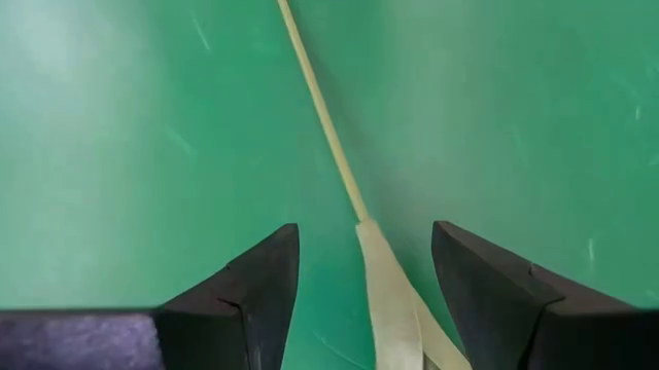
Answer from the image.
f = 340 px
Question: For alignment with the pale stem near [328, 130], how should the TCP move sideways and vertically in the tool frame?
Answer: left: 1.1 cm / up: 2.4 cm

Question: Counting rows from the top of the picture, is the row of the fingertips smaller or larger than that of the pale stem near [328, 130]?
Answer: larger

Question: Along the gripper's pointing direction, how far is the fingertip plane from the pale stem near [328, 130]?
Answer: 5.6 cm

